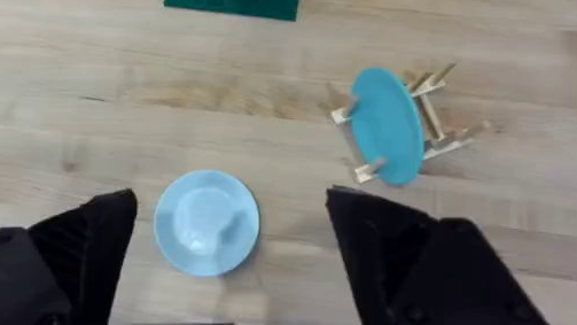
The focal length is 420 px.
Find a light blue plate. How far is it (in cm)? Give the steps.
Pixel: (207, 213)
Opposite edges: (206, 170), (206, 275)
Apparent size = 275 - 170 = 105 px
Actual size ≈ 11.2 cm
Distance = focal length * actual size / apparent size = 420 * 11.2 / 105 = 44.8 cm
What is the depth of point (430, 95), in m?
0.46
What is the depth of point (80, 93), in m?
0.50
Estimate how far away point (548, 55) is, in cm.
46.2
